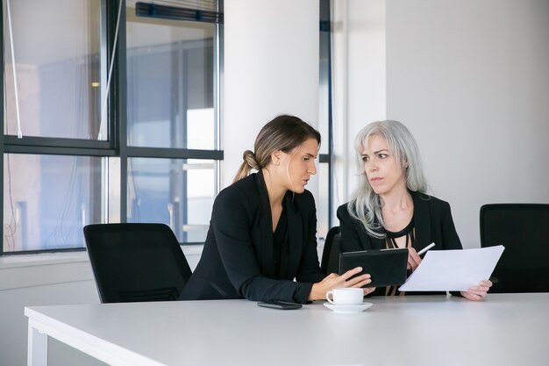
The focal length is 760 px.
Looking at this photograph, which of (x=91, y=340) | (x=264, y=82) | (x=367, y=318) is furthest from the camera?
(x=264, y=82)

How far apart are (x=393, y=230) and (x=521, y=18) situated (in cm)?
364

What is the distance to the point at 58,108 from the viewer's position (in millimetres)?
4547

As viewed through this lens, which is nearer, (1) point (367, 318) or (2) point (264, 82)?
(1) point (367, 318)

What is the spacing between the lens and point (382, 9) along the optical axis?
208 inches

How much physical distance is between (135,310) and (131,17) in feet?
9.78

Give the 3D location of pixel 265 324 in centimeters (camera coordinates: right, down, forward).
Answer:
(-3, 41, 218)

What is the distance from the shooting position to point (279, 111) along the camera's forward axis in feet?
14.0

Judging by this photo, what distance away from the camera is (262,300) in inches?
103

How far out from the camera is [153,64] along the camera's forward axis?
509 centimetres

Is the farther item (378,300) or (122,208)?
(122,208)

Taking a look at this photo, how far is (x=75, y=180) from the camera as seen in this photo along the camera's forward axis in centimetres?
466

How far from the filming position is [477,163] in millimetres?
5758

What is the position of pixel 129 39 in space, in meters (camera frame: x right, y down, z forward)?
(-0.95, -0.93, 4.94)

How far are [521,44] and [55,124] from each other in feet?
12.1

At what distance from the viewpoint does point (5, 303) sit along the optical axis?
383 centimetres

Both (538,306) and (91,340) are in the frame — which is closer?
(91,340)

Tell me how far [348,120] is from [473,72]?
1.02 metres

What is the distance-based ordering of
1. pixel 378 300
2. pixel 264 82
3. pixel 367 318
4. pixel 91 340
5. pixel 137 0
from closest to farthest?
pixel 91 340
pixel 367 318
pixel 378 300
pixel 264 82
pixel 137 0

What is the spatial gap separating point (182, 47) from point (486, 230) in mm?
2530

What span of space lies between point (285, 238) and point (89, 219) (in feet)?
7.16

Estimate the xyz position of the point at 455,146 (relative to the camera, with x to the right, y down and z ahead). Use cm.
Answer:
(134, -27, 561)

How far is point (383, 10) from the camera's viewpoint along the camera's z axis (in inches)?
208
